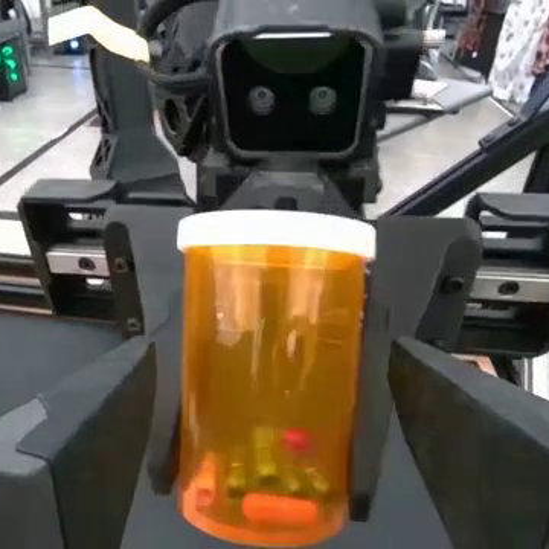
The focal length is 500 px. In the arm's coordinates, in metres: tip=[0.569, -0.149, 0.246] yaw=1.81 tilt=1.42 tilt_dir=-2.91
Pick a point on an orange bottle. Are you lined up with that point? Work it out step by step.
Orange bottle: at (275, 374)
Where the gripper would land, going straight down: (269, 365)
Offset right in the picture ≈ -0.001 m
Offset up in the picture ≈ -0.011 m
Picture right, in the arm's axes = (cos(yaw), sin(yaw)) = (cos(1.81), sin(1.81)) = (-0.237, 0.972)
Picture up, in the arm's axes = (-sin(yaw), cos(yaw)) = (-0.972, -0.237)
Move = offset right · picture right + offset up · picture up = -0.001 · (-0.237, 0.972) + (-0.011) · (-0.972, -0.237) = (0.011, 0.002) m
New position = tip + move = (0.569, -0.149) + (0.011, 0.002) = (0.580, -0.147) m
Length of the move = √(0.011² + 0.002²) = 0.011 m
Lined up (within 0.02 m)? 0.011 < 0.02, so yes
